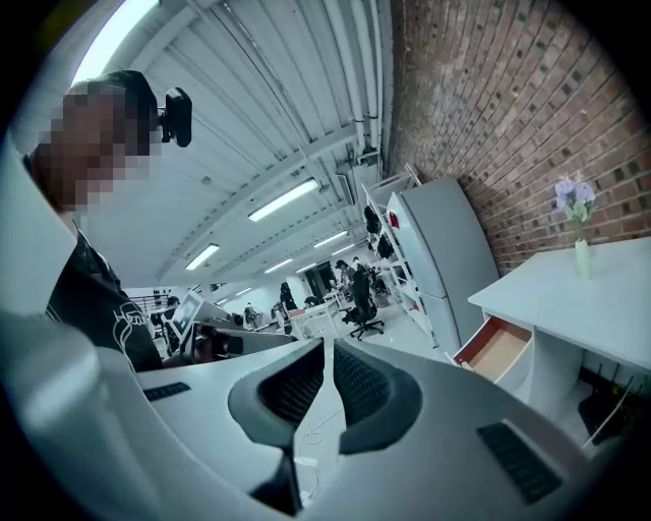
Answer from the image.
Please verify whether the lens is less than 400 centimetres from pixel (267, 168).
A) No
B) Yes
B)

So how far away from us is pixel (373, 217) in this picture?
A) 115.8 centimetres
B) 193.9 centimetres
B)

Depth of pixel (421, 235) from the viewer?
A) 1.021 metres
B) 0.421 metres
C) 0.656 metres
A)

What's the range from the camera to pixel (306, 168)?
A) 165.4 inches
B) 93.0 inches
B)

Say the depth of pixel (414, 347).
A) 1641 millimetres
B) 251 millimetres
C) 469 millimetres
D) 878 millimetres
A)

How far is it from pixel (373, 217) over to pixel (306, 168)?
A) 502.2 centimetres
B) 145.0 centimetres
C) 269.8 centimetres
B)

